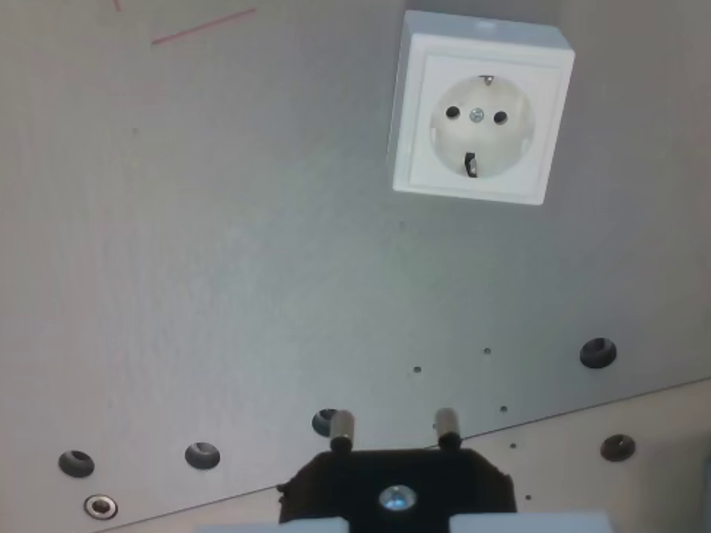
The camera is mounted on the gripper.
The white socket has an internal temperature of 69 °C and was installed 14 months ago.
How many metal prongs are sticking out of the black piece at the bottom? Two prongs.
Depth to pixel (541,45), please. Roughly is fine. 33 centimetres.
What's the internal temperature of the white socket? The white socket's internal temperature is 69 °C.
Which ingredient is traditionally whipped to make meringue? Egg whites.
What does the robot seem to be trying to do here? Plugging into a power socket.
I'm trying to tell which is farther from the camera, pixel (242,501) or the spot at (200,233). Pixel (242,501).
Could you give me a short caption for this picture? A robot gripper holding a black two-pronged piece near a white box on a grey metal surface.
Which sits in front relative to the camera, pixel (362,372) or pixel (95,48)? Pixel (95,48).
